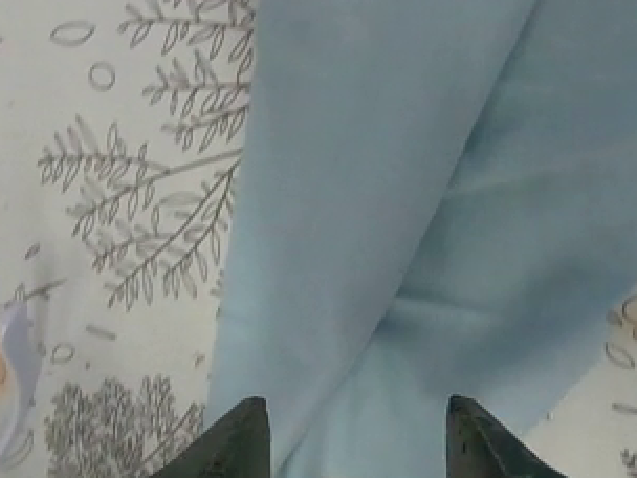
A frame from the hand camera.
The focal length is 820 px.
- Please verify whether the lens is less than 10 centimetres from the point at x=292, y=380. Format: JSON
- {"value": false}
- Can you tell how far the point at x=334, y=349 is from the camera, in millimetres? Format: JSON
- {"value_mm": 186}
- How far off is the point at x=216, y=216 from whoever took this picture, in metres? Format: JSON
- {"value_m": 0.189}
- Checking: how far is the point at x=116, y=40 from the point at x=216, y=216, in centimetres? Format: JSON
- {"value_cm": 4.4}
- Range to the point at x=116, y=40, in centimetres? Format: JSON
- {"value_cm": 18.7}
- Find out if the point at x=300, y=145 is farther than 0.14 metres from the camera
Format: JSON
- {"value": true}
